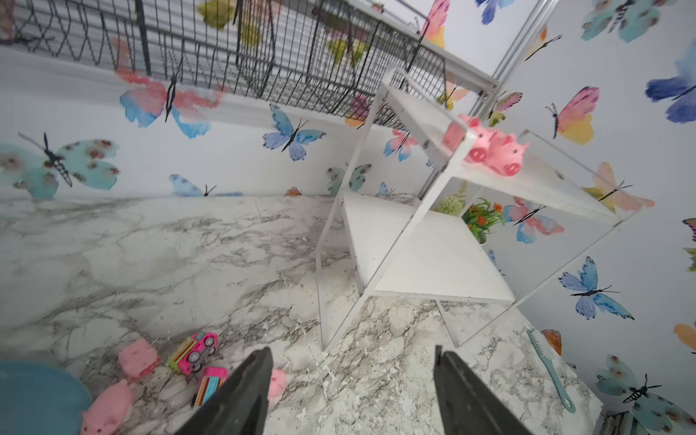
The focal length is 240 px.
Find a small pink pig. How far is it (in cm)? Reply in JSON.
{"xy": [504, 159], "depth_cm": 21.4}
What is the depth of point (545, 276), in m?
0.675
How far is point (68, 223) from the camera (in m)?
0.377
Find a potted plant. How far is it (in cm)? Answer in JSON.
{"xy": [482, 216], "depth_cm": 59.5}
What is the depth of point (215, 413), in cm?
6.4
